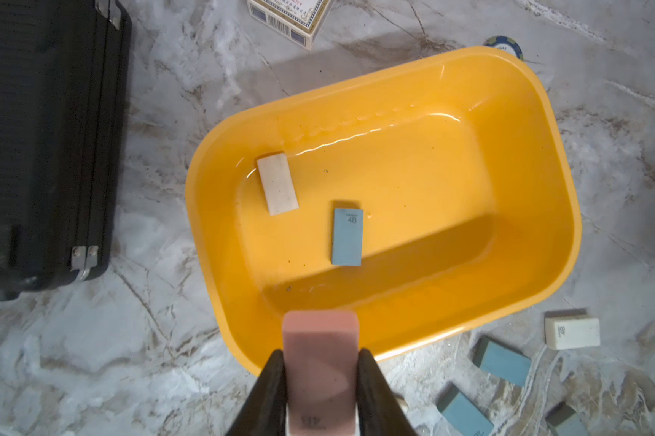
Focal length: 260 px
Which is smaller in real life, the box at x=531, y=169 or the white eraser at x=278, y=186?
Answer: The white eraser.
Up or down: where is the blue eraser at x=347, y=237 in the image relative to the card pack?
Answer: Down.
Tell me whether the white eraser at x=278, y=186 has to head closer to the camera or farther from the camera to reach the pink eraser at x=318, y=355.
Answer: Closer.
